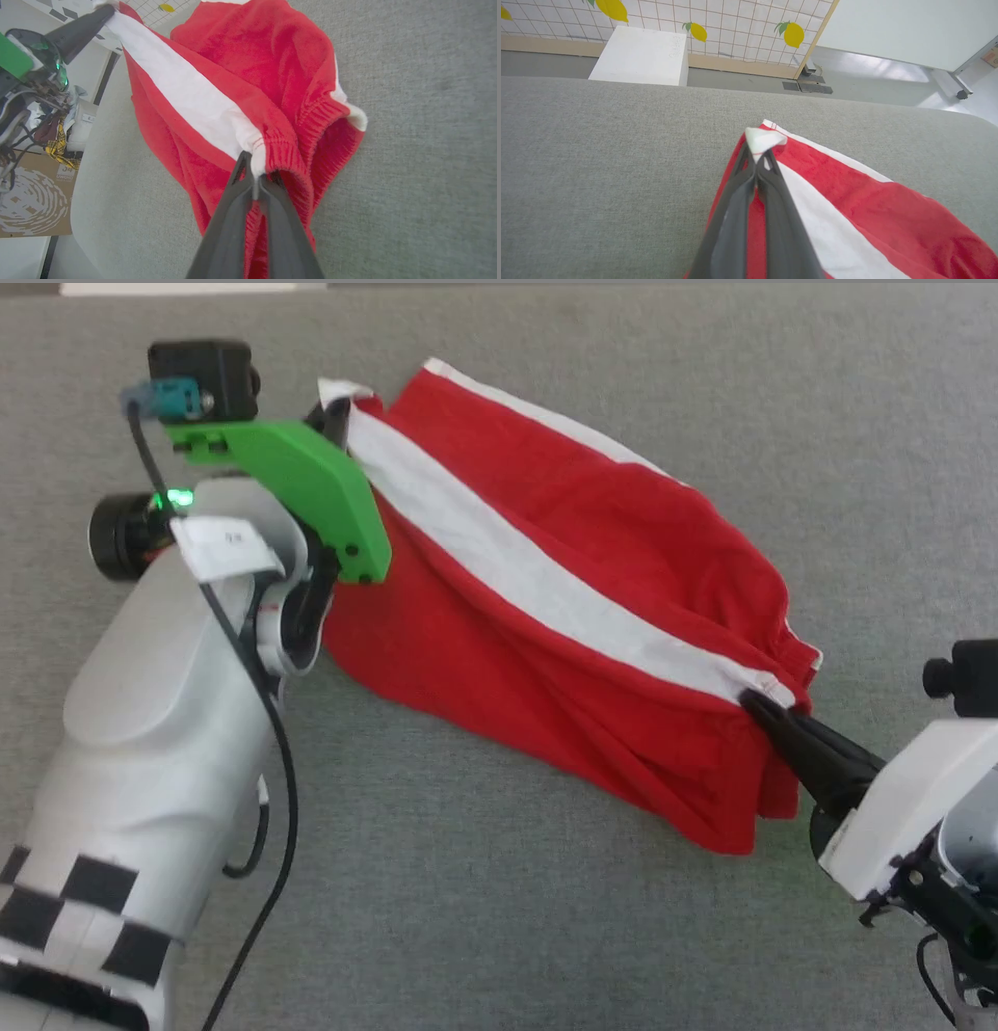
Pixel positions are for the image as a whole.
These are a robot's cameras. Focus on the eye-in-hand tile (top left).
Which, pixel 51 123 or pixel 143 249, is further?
pixel 51 123

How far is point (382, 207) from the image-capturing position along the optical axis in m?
0.108

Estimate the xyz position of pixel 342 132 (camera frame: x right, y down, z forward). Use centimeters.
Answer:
(5.5, -0.4, 11.7)

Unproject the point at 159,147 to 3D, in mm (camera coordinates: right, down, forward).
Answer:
(-95, 9, 214)

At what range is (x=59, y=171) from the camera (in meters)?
1.340

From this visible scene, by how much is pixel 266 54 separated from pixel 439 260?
0.545ft

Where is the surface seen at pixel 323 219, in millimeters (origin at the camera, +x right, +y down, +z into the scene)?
(46, 49, 124)

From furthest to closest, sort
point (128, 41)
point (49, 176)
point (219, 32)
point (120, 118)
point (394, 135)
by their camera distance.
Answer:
1. point (49, 176)
2. point (120, 118)
3. point (128, 41)
4. point (219, 32)
5. point (394, 135)

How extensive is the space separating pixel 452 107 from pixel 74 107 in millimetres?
1655

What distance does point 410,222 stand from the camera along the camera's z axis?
9.9 centimetres

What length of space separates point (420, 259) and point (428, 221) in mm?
19

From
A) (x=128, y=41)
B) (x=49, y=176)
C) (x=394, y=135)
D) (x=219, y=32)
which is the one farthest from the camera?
(x=49, y=176)

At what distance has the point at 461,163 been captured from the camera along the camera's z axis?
9.2 cm

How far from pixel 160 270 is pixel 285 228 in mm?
212

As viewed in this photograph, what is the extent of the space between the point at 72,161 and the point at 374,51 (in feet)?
5.613

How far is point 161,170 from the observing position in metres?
0.236

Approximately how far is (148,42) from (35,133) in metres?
1.445

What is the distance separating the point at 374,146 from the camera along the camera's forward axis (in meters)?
0.116

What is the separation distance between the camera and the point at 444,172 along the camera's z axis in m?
0.096

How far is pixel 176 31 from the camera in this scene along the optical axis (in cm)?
24.1

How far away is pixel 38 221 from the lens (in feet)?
4.119

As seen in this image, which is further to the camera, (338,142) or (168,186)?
(168,186)

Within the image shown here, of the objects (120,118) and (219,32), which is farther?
(120,118)
